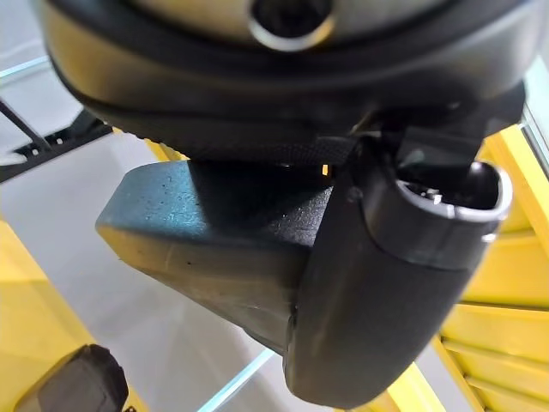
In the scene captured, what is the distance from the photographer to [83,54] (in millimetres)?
47

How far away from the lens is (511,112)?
4.8cm

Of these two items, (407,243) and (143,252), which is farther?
(143,252)

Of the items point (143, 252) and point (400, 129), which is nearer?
point (400, 129)

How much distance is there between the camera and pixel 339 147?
69 millimetres

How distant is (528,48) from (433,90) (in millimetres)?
15

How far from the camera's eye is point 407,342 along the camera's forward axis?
2.51 inches

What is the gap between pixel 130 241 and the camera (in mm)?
87

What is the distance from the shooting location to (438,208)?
4.8 cm

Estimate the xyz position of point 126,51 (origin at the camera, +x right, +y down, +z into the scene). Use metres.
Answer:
(-0.027, -0.028, 0.045)

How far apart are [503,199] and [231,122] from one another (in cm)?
5.6

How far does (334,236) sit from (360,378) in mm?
47

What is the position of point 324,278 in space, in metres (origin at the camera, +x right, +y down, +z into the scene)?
(0.009, 0.015, 0.063)

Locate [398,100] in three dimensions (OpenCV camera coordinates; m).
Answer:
(0.020, -0.021, 0.047)

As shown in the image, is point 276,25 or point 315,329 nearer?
point 276,25

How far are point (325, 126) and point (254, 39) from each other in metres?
0.02

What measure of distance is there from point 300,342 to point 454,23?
7.8cm

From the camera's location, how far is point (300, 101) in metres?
0.05

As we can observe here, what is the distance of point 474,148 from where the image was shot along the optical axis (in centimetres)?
5.1

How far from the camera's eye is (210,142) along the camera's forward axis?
0.197 ft

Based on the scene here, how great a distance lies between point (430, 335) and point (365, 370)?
0.02m
